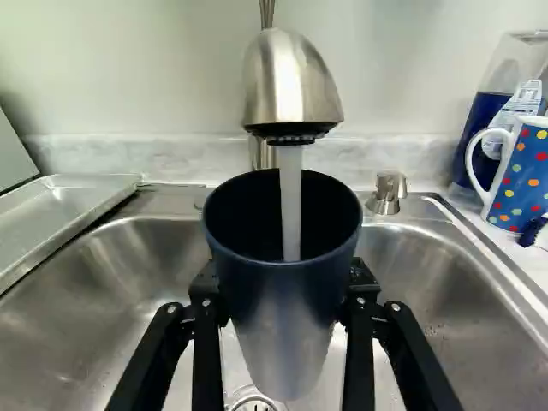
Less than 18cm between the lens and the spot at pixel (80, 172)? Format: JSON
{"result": false}
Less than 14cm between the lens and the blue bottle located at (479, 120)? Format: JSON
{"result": false}
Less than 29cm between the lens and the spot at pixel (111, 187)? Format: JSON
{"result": false}
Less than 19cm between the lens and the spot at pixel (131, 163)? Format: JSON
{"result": false}
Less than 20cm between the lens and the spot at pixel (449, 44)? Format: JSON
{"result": false}
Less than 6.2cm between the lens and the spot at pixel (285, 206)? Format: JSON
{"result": false}
